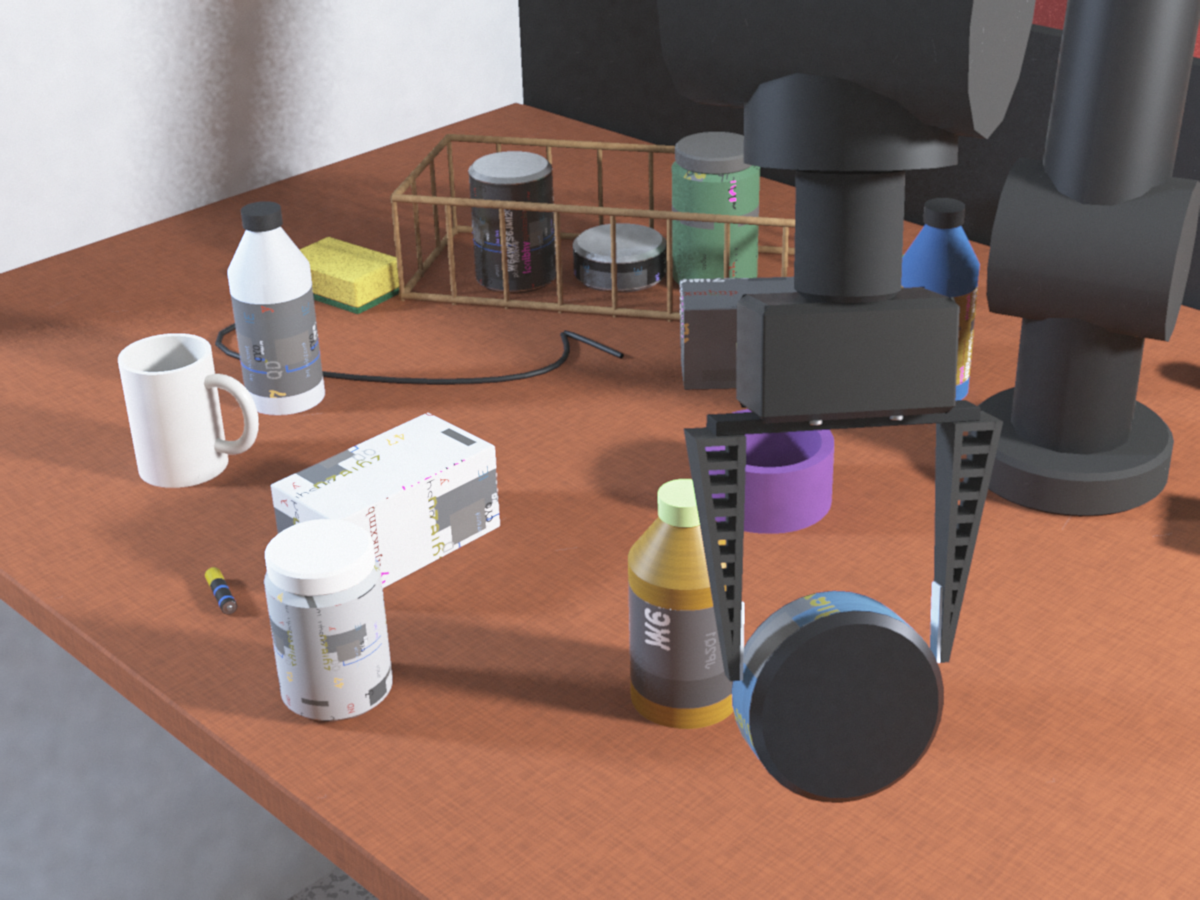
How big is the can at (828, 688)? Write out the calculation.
Real size ~ 8.8 cm
Edges: (762, 622), (910, 770)
Size in the image = sqrt((910 - 762)**2 + (770 - 622)**2) = 209 px
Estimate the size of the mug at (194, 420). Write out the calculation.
Real size ~ 11.0 cm
Edges: (178, 334), (205, 480)
Size in the image = sqrt((205 - 178)**2 + (480 - 334)**2) = 148 px
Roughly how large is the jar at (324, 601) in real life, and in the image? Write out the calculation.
Real size ~ 11.8 cm
Edges: (316, 520), (338, 720)
Size in the image = sqrt((338 - 316)**2 + (720 - 520)**2) = 201 px
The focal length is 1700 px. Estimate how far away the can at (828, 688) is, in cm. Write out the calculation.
Depth = focal length * real size / size in the image = 1700 * 8.8 / 209 = 71.6 cm
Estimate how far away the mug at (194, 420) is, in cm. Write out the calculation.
Depth = focal length * real size / size in the image = 1700 * 11.0 / 148 = 126.4 cm
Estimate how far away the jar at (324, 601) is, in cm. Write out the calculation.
Depth = focal length * real size / size in the image = 1700 * 11.8 / 201 = 99.8 cm
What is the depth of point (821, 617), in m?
0.693
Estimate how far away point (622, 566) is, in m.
1.137
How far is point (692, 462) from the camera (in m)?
0.683
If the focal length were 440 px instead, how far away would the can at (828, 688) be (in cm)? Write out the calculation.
Depth = focal length * real size / size in the image = 440 * 8.8 / 209 = 18.5 cm
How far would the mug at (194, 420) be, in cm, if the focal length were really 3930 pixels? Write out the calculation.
Depth = focal length * real size / size in the image = 3930 * 11.0 / 148 = 292.1 cm
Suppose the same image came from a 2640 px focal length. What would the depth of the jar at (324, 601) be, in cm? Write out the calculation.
Depth = focal length * real size / size in the image = 2640 * 11.8 / 201 = 155.0 cm
